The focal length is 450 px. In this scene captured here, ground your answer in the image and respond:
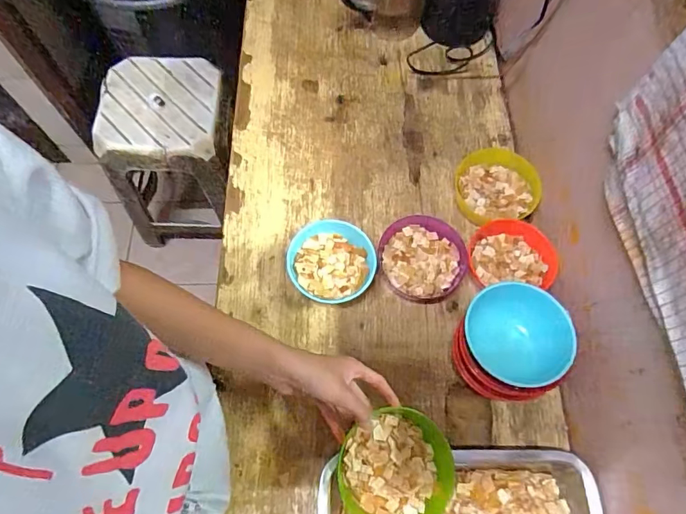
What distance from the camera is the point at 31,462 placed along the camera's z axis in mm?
214

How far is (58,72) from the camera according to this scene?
3.860 feet

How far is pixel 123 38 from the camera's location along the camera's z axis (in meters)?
1.145

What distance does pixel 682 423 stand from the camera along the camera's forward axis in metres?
0.373

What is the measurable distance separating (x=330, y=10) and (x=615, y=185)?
604 millimetres

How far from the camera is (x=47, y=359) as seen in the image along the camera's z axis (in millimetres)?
227

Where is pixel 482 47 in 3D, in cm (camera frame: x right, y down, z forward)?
(25.6, -38.5, 83.3)

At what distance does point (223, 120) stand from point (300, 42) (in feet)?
1.152

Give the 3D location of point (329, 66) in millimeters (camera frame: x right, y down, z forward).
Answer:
(-23, -327, 772)

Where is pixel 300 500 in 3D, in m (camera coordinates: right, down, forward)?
(-0.049, 0.278, 0.508)

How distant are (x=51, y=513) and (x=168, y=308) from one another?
216 mm

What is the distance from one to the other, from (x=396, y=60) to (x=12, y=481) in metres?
0.761

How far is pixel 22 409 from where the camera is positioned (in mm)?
211

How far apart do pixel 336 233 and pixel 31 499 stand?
0.440 meters

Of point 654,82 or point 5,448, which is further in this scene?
point 654,82

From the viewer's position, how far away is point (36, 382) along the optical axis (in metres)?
0.220

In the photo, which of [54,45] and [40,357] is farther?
[54,45]

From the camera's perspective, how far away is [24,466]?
21.0cm

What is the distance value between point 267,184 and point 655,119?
47.7cm

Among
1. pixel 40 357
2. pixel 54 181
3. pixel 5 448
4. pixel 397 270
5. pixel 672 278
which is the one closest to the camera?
pixel 5 448

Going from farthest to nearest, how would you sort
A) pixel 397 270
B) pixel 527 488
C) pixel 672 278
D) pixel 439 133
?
pixel 439 133 → pixel 397 270 → pixel 527 488 → pixel 672 278

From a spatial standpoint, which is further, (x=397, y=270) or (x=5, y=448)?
(x=397, y=270)

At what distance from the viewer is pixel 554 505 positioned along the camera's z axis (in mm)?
503
